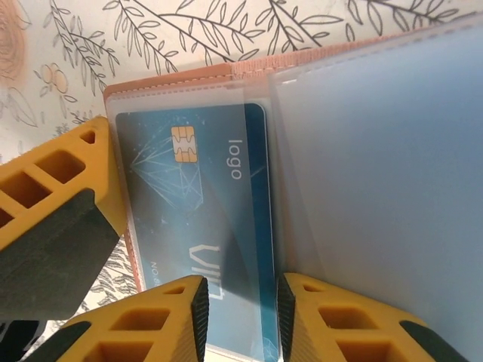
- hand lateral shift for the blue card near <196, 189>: 15 millimeters to the left
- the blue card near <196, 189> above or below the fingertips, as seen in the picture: above
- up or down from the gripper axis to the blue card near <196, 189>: up
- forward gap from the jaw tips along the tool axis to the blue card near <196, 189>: 13 millimeters
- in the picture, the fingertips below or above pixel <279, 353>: above
